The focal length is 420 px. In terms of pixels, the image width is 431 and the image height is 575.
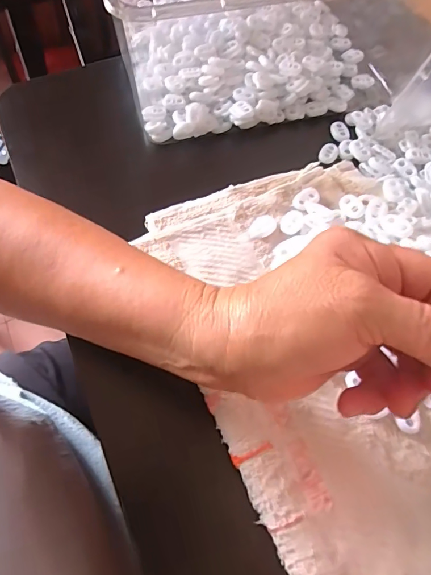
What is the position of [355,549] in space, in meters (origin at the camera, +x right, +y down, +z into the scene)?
(0.073, 0.138, 0.261)

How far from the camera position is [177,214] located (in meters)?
0.336

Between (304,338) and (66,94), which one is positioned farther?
(66,94)

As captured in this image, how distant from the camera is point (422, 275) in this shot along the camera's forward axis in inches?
8.34

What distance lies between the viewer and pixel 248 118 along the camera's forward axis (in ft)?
1.198

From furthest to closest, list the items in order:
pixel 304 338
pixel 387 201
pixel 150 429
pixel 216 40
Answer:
pixel 150 429
pixel 216 40
pixel 387 201
pixel 304 338

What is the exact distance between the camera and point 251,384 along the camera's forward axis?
213 mm

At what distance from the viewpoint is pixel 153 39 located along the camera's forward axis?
1.287ft

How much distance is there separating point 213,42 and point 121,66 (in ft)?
0.320

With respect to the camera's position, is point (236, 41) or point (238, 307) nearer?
point (238, 307)

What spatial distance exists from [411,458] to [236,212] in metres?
0.195

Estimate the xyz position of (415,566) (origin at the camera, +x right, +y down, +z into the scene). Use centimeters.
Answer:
(10.4, 14.5, 26.2)

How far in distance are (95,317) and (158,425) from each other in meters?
0.260

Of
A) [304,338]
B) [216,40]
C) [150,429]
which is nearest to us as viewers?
[304,338]

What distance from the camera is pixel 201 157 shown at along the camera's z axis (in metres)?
0.392

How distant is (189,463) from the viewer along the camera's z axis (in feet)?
1.494

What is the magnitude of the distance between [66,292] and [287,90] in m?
0.291

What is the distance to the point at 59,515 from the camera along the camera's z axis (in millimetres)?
289

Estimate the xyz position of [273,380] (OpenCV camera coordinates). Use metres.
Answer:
(0.026, 0.041, 0.209)

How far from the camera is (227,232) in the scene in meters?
0.332

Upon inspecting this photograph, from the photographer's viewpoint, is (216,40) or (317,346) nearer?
(317,346)

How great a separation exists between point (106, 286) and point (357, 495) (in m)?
0.188

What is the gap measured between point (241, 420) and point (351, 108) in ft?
1.010
